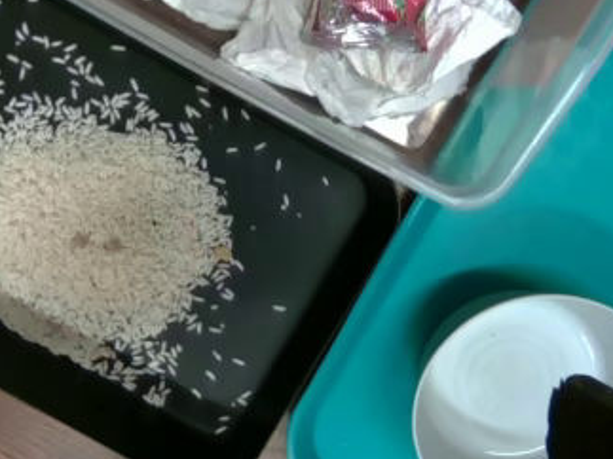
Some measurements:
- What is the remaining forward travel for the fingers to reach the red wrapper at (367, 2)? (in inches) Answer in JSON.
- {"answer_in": 7.6}
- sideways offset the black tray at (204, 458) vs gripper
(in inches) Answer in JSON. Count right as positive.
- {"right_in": -1.2}
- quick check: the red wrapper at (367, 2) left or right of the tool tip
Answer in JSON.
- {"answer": "right"}
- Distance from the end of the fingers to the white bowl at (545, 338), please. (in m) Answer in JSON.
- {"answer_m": 0.277}
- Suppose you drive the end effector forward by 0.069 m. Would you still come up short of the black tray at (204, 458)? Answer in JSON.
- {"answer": true}
